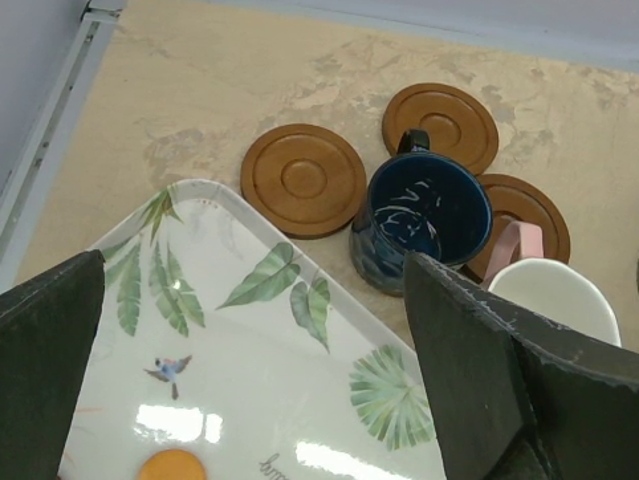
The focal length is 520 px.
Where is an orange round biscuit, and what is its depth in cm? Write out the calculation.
Location: (173, 471)
Edges: (139, 470), (204, 470)
Span in pixels = 204 - 139 = 65 px
Physical span ~ 4.2 cm
Distance from the camera = focal length * physical span / span in pixels = 520 * 4.2 / 65 = 33.6 cm
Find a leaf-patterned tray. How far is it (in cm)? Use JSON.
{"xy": [235, 358], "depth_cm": 37.5}
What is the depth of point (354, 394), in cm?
37.0
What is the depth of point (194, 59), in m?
0.52
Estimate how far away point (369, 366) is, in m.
0.38
